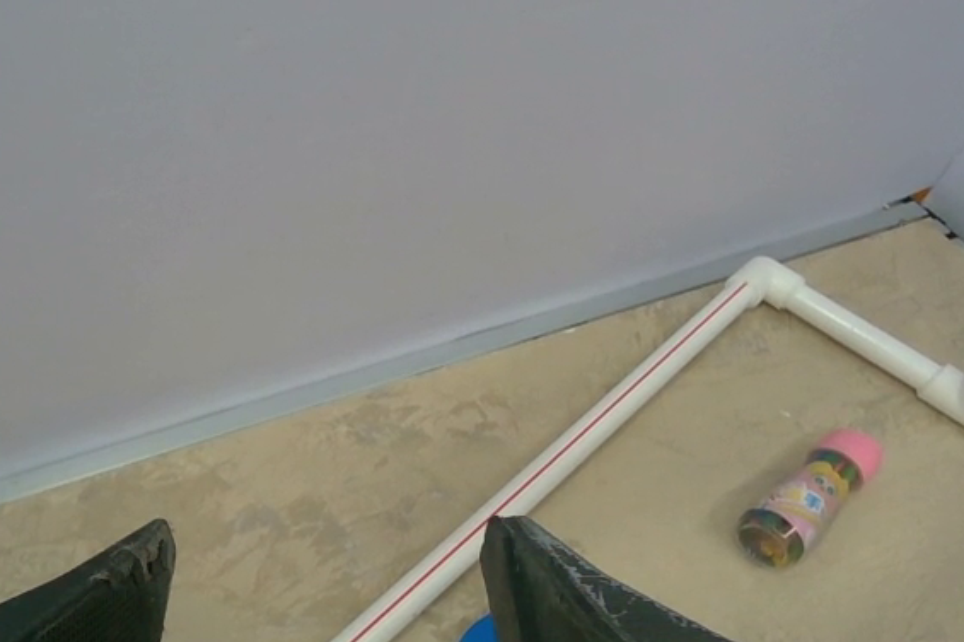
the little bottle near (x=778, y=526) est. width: 4 cm
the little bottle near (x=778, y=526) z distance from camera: 49 cm
